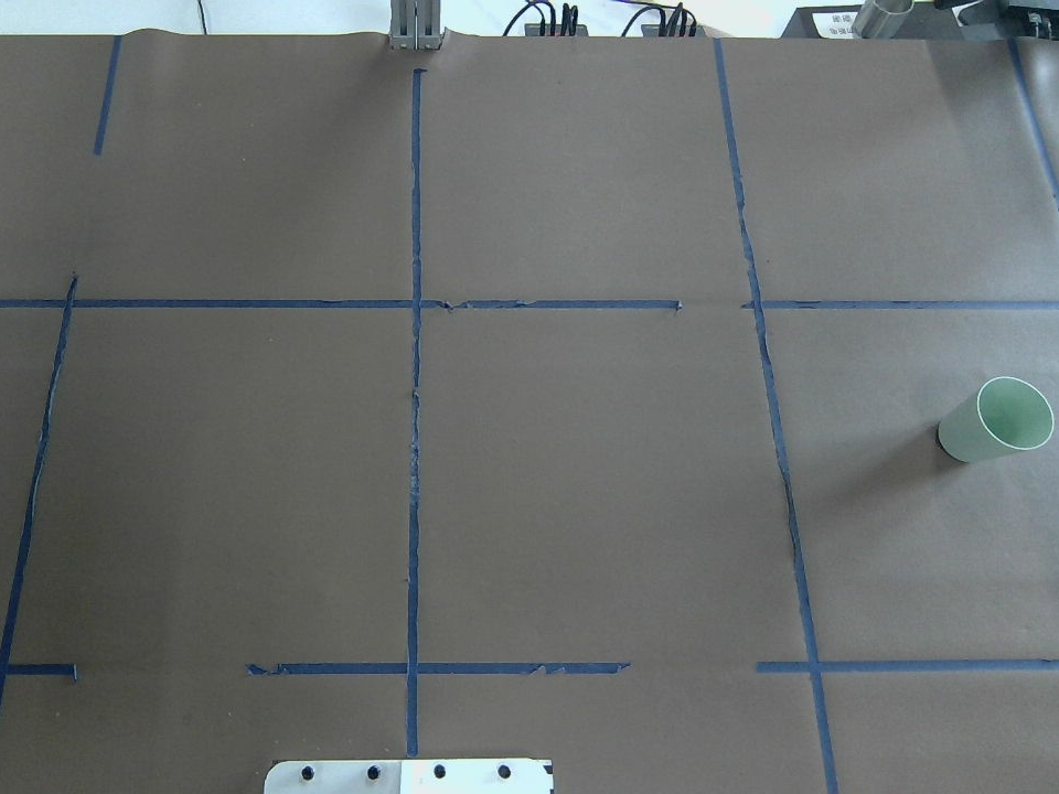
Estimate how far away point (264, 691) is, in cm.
74.6
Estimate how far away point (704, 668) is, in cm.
75.9
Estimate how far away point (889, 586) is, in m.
0.789
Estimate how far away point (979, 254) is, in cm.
92.9
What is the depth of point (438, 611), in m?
0.772
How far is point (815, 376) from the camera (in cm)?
86.3
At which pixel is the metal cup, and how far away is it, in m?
(879, 19), 1.075 m
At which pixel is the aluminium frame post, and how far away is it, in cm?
(415, 24), 99.4 cm
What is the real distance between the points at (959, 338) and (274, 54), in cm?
92.1
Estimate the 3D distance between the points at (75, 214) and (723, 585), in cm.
85.8
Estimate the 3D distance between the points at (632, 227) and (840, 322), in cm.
26.4
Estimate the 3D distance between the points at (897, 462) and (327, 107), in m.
0.797
